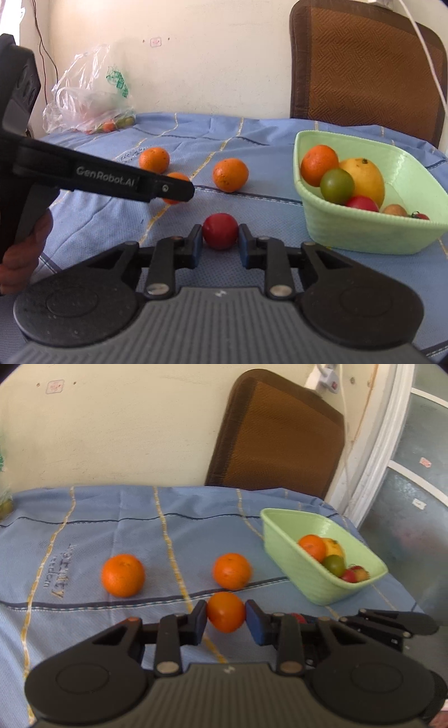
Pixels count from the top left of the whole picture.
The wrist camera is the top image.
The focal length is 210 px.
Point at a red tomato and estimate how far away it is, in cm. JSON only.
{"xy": [220, 235], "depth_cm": 13.1}
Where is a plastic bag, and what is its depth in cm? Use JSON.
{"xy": [90, 93], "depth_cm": 41.3}
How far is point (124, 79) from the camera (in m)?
0.489
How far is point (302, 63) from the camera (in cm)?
32.2
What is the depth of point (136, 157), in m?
0.317
